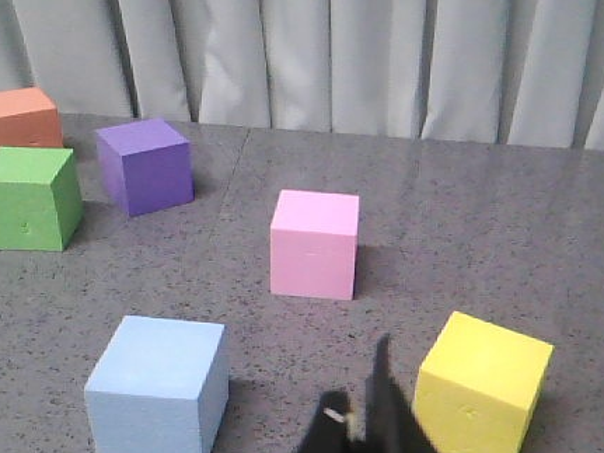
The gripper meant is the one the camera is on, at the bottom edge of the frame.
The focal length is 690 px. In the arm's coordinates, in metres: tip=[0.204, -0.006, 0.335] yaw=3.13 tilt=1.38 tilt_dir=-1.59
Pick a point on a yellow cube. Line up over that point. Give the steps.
Yellow cube: at (481, 376)
Going straight down, the gripper lands: below the picture
Offset right in the picture ≈ 0.072 m
Offset up in the picture ≈ 0.203 m
Picture right, in the arm's axes = (cos(yaw), sin(yaw)) = (cos(3.13), sin(3.13)) = (-1.000, 0.012)
Picture up, in the arm's axes = (-sin(yaw), cos(yaw)) = (-0.012, -1.000)
Move = offset right × picture right + offset up × picture up = 0.072 × (-1.000, 0.012) + 0.203 × (-0.012, -1.000) = (-0.074, -0.202) m
Target = tip + move = (0.204, -0.006) + (-0.074, -0.202) = (0.130, -0.208) m
Length of the move = √((-0.074)² + (-0.202)²) = 0.215 m
Already lined up (within 0.02 m)? 0.215 ≥ 0.02, so no
